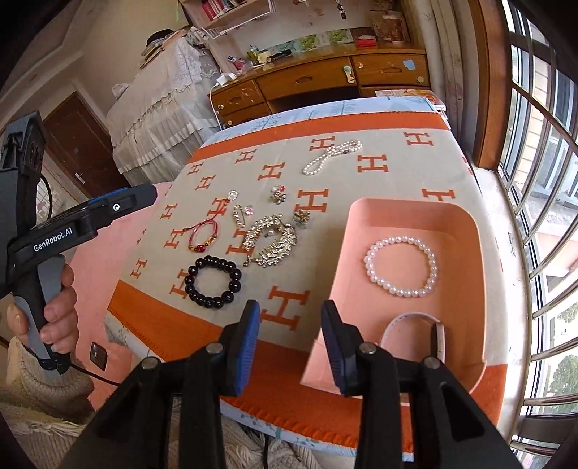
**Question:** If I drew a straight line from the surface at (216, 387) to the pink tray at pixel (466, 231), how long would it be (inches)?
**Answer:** 9.0 in

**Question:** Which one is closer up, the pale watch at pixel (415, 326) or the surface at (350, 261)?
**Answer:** the pale watch at pixel (415, 326)

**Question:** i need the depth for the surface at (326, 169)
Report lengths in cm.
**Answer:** 32.4 cm

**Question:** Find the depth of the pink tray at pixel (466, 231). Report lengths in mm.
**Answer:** 163 mm

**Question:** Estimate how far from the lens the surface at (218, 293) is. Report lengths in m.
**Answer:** 0.270 m

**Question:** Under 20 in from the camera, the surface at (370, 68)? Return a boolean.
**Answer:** false

